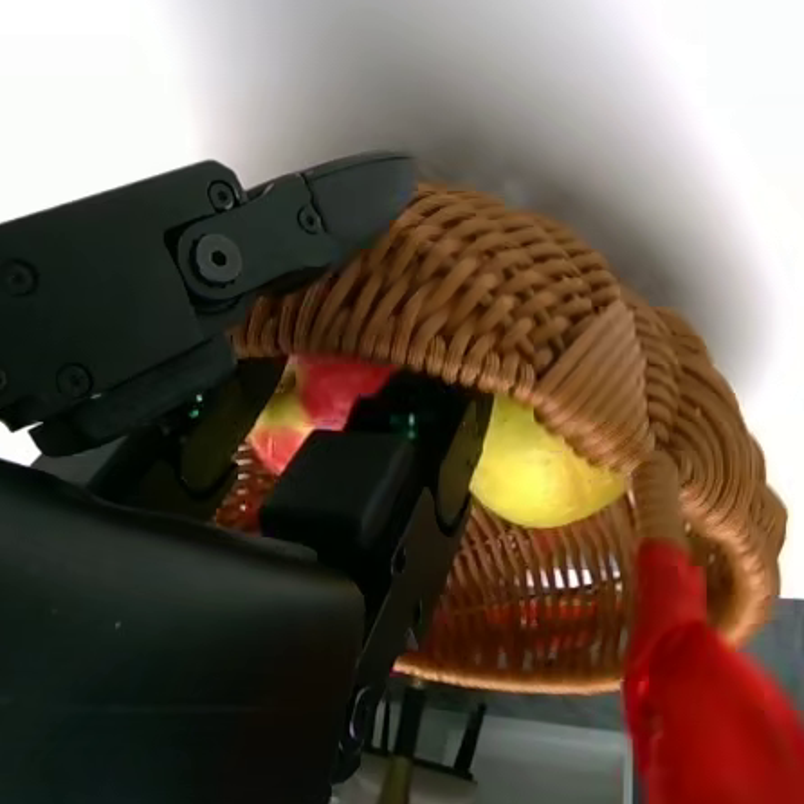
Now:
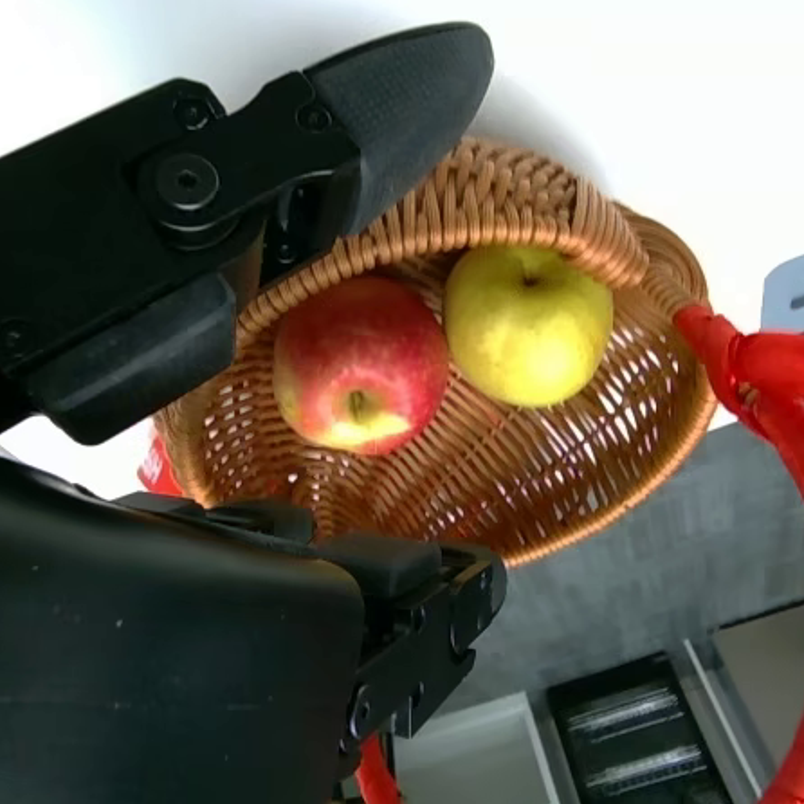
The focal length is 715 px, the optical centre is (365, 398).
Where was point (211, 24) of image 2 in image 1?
[256, 15]
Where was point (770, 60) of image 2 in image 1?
out of view
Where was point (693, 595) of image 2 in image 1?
out of view
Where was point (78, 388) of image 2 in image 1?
on the gripper
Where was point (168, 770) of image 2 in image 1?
on the gripper
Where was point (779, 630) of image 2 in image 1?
out of view
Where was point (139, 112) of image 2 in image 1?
on the gripper
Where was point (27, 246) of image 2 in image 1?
on the gripper
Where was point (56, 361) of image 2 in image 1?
on the gripper
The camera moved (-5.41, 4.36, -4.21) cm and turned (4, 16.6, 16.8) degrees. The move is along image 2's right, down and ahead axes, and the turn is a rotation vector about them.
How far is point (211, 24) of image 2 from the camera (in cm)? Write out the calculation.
Match in image 1: (256, 15)
Lens distortion: small
Without the rotation = (256, 15) rotated by (-4, -16.6, -16.8) degrees = (-74, 120)
Disparity in x = -74 − 211 = -285 px
Pixels from centre = -74 − 365 = -439 px
Depth = (focal length × move right − pixels from centre × move ahead) / disparity = (715 × (-5.41) − (-439) × (-4.21)) / (-285) = (-3868.15 − 1848.19) / (-285) = -5716.34 / (-285) = 20.1 cm
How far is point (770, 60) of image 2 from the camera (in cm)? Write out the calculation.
Match in image 1: out of view, so can't triangulate
Depth by eye ≈ 23.7 cm
